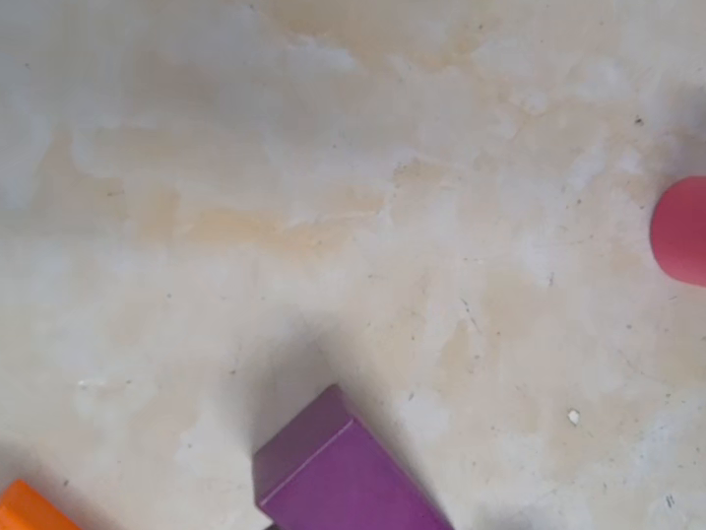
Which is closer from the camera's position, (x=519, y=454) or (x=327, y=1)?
(x=327, y=1)

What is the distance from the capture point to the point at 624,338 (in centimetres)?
19.3

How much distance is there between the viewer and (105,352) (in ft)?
0.536

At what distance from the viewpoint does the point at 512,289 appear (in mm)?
184

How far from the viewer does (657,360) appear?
196 mm

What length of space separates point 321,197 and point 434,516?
86 mm

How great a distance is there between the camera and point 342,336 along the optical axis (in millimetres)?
176

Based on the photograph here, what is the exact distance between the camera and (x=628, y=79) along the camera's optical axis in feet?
0.601

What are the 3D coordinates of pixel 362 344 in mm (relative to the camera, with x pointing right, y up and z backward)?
(3, -20, -177)

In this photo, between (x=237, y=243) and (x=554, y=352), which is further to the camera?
(x=554, y=352)

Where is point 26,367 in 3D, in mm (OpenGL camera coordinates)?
(-78, -23, -160)

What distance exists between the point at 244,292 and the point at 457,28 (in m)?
0.084

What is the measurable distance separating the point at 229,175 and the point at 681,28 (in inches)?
5.19

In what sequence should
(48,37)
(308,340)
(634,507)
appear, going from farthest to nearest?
(634,507), (308,340), (48,37)

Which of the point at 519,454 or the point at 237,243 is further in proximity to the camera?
the point at 519,454

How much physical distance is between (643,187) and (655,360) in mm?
49

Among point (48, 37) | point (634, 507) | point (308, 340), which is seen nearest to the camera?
point (48, 37)

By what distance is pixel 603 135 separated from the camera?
7.22 inches

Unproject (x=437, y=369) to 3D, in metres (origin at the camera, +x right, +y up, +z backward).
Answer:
(0.024, -0.027, -0.183)

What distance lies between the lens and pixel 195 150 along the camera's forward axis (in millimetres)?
161

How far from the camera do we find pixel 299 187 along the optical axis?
168 millimetres

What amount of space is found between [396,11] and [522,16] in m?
0.035

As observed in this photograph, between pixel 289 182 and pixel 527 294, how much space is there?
0.072m
